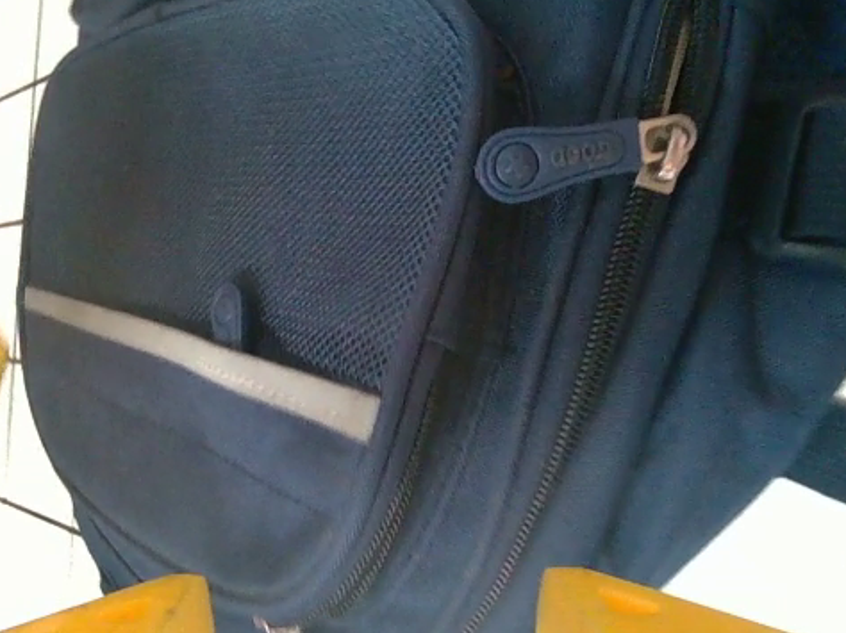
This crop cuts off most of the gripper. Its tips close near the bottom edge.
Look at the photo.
Would the gripper have to move left or right to meet the gaping zipper located at (682, 72)? Right
Would the gripper have to move left or right to meet the bag located at (436, 291)? Right
Would the gripper have to move left or right to meet the black strap buckle located at (832, 157)? Right
In the wrist cam view, is the black strap buckle located at (832, 157) up or down from where the gripper points, and by how much? Roughly is fine. 45 mm up
Quick check: fingertips to the black strap buckle located at (832, 157), along the approach axis, how far? Roughly is fine. 71 mm
Looking down the gripper's axis, how far ahead of the tips is the gaping zipper located at (682, 72)? Roughly is fine. 77 mm
